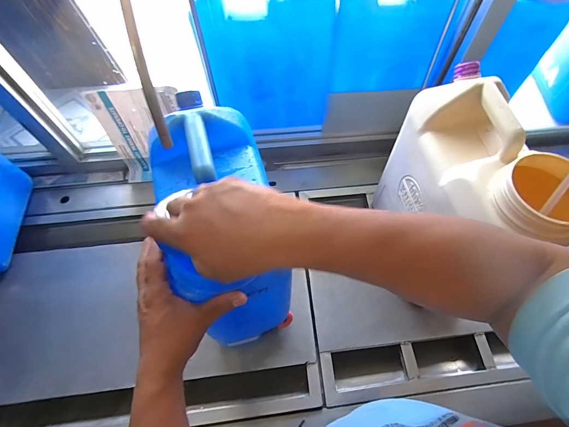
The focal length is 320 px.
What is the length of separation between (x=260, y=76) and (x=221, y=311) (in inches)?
25.54

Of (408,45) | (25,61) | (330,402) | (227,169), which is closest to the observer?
(227,169)

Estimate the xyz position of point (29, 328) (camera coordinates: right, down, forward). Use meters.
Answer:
(-0.557, 0.255, 0.742)

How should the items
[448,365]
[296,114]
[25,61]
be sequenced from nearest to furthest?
[448,365], [296,114], [25,61]

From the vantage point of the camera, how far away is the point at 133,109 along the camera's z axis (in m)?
0.81

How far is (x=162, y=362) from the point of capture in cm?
33.2

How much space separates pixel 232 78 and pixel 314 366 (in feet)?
2.30

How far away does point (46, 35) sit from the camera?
104.3cm

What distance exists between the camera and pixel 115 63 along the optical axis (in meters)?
1.13

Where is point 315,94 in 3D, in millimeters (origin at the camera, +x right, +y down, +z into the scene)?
(90, -327, 889)

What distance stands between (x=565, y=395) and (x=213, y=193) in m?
0.28

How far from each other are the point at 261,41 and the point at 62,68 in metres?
0.79

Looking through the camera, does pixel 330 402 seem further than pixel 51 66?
No

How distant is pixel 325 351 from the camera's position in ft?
2.30

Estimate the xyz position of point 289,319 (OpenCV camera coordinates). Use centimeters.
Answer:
(1.4, 22.5, 67.7)

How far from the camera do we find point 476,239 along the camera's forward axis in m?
0.24

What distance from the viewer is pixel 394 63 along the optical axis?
0.84 metres

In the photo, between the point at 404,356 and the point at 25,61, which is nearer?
the point at 404,356

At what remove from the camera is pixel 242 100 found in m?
0.86

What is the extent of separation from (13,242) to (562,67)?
1.64m

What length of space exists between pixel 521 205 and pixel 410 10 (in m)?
0.57

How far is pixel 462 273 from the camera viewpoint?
24.9cm

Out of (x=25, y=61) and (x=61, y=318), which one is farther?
(x=25, y=61)
